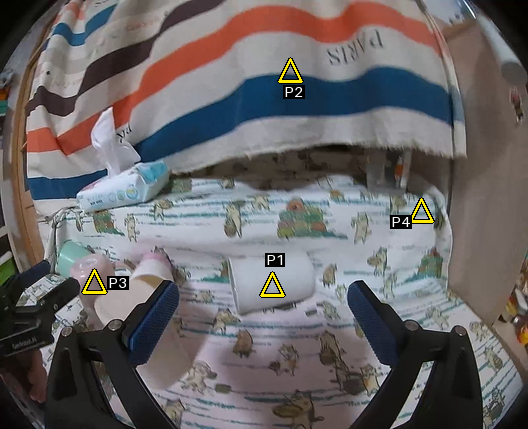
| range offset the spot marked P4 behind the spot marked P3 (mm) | 78 |
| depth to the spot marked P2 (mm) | 219 |
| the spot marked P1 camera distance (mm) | 247 |
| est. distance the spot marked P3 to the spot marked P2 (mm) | 407 |
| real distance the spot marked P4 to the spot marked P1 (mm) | 291 |
